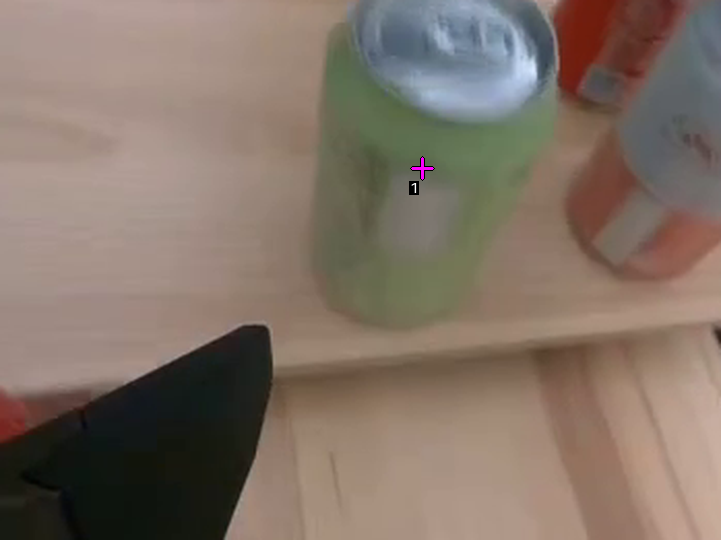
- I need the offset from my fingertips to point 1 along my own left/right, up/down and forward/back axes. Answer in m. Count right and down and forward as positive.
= [-0.018, -0.008, +0.083]
